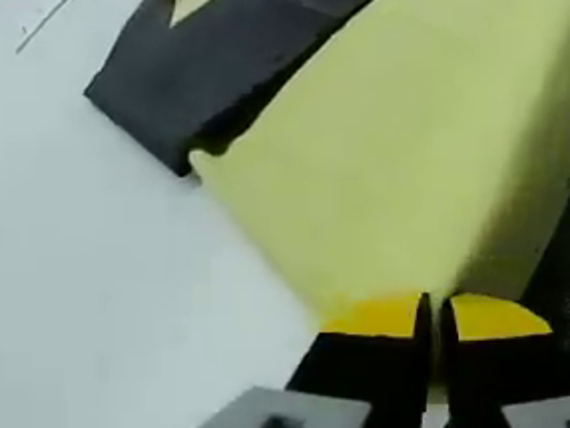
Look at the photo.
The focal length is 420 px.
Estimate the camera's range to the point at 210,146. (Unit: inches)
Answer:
about 10.0 in
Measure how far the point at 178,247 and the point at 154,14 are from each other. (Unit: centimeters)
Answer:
about 21.6 cm
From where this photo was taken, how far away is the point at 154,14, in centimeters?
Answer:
about 33.4 cm
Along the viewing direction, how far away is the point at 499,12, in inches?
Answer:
about 8.6 in
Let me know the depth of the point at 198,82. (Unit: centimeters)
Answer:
about 27.8 cm
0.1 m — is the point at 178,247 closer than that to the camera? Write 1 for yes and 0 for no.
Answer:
0
